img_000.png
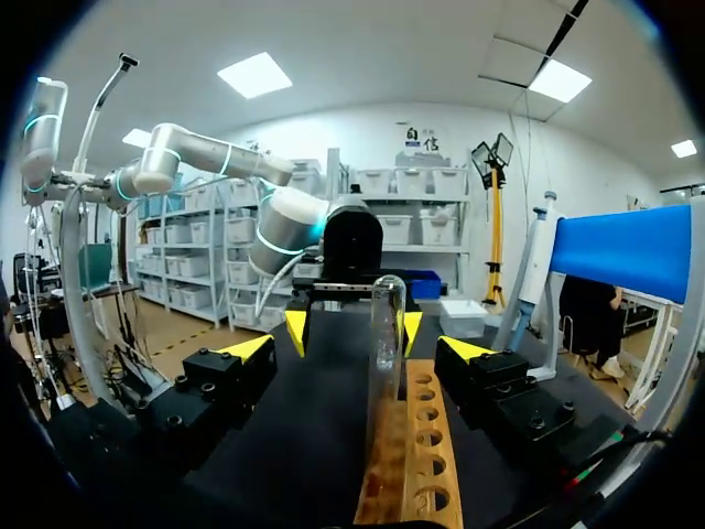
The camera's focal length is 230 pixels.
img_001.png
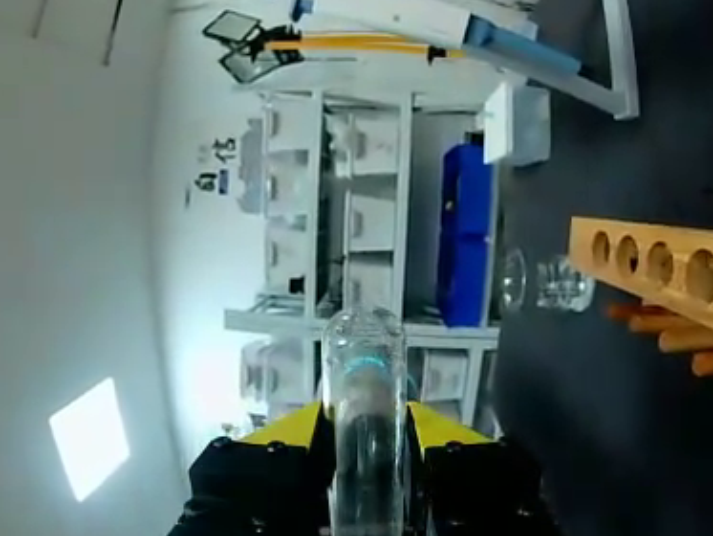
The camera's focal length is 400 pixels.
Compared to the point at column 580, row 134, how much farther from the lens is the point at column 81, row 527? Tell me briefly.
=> Around 1.26 metres deeper.
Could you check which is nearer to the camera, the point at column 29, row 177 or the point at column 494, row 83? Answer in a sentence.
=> The point at column 29, row 177 is the nearer one.
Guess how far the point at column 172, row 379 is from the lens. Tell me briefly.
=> Roughly 2.74 metres.
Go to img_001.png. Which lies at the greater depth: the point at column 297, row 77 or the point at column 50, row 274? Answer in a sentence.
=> The point at column 297, row 77 is farther.
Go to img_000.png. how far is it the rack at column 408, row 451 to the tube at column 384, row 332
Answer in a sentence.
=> It's about 0.10 metres.
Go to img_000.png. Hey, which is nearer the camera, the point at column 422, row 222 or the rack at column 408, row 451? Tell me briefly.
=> The rack at column 408, row 451, I think.
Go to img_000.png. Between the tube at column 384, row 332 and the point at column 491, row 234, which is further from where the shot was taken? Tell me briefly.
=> Probably the point at column 491, row 234.
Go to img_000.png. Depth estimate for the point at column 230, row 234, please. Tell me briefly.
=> Maybe 2.06 metres.
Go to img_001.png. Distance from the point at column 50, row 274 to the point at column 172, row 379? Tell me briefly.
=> About 1.38 metres apart.
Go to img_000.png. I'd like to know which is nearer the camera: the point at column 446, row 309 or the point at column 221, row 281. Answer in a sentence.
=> The point at column 446, row 309 is closer.
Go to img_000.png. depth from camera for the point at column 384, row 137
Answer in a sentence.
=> That's 2.32 metres.
